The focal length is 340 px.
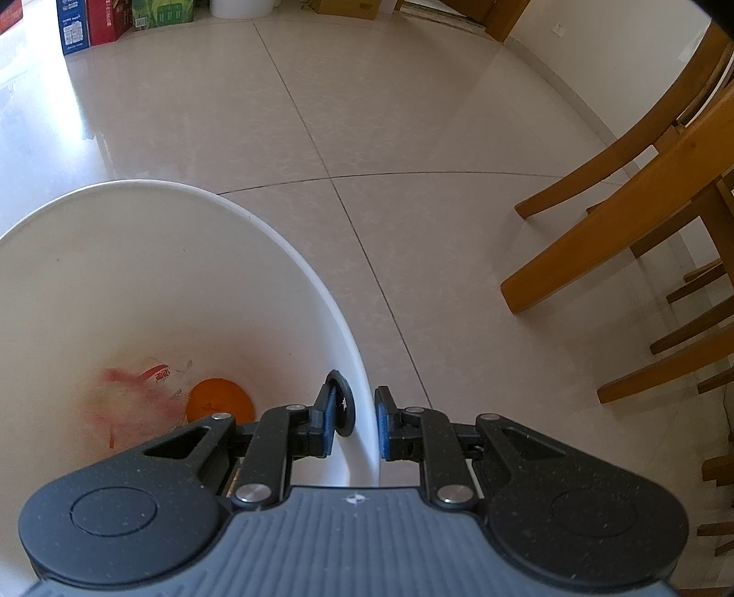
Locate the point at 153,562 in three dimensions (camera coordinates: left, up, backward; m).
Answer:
(0.032, -0.037, -0.034)

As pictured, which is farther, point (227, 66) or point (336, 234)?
point (227, 66)

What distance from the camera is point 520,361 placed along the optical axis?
1.626ft

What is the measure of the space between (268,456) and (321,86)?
0.78 metres

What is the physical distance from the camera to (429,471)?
0.213ft

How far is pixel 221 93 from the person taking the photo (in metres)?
0.53

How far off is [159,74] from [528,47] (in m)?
1.81

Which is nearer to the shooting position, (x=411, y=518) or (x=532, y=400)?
(x=411, y=518)

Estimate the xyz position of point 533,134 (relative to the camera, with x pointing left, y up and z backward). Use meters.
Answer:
(-0.539, 0.578, -0.860)

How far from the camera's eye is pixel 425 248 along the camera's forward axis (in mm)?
517

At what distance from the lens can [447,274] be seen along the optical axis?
1.673ft

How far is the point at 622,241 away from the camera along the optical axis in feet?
1.06

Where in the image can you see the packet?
(138, 395)

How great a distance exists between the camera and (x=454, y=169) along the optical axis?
24.79 inches

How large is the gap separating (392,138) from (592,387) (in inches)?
24.57

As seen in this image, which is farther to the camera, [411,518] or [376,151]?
[376,151]

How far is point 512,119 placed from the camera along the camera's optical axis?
85.3cm

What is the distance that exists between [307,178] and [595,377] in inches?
25.37
